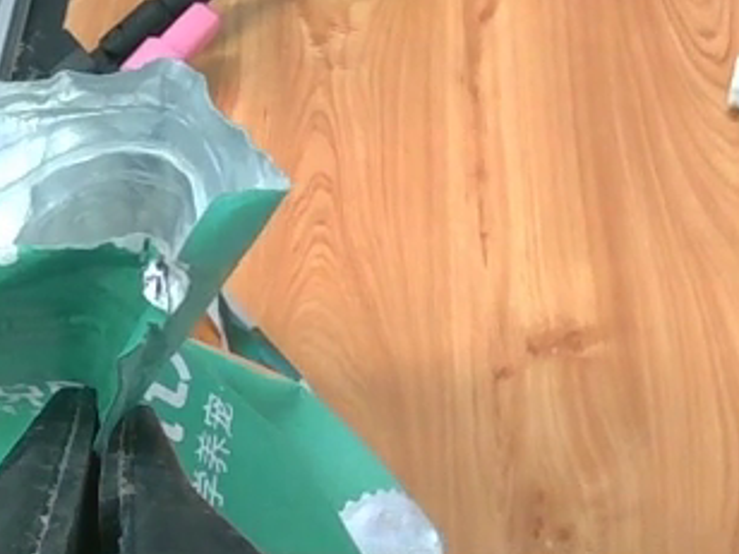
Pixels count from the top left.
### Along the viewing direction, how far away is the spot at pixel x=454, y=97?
58.4 cm.

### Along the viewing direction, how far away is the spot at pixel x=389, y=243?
54.1 cm.

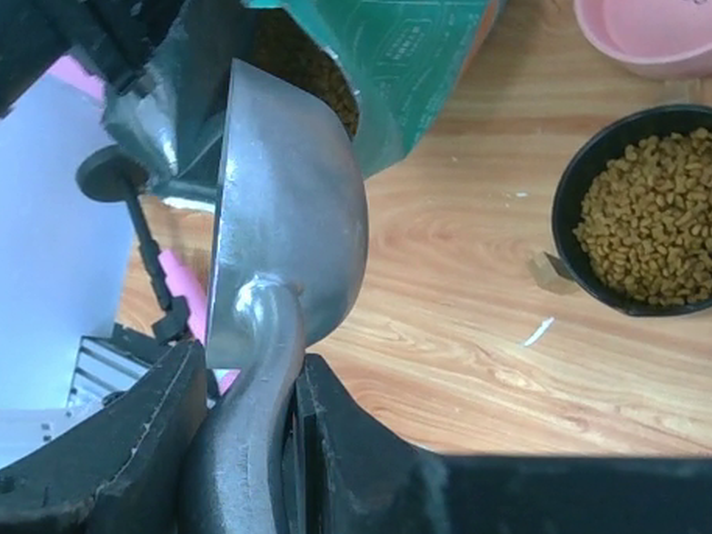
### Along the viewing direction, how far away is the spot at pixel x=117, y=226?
90.0 cm.

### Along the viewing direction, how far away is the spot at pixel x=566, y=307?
49.5 cm.

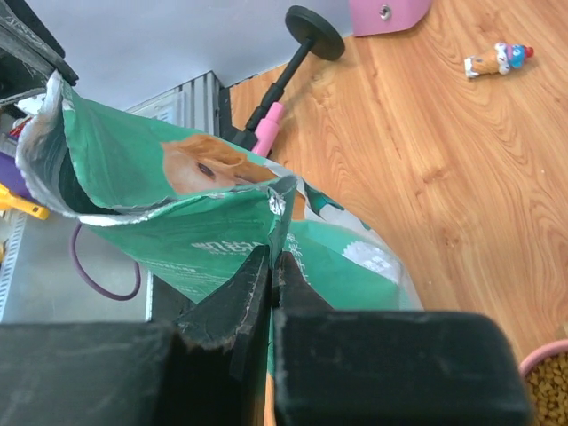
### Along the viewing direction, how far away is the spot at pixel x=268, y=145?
58.2 cm.

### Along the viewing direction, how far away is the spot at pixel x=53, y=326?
3.4 cm.

